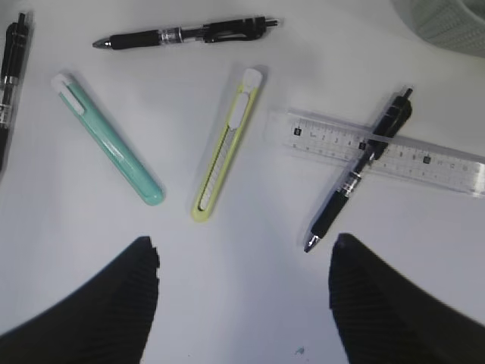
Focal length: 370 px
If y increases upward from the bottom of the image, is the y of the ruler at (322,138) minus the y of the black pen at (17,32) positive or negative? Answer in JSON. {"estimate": "negative"}
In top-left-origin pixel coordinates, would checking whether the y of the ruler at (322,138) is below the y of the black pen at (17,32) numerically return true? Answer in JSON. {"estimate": "no"}
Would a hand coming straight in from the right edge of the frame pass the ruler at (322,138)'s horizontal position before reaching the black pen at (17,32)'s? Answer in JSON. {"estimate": "yes"}
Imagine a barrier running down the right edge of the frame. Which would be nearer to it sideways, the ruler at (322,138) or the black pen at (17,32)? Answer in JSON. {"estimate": "the ruler"}
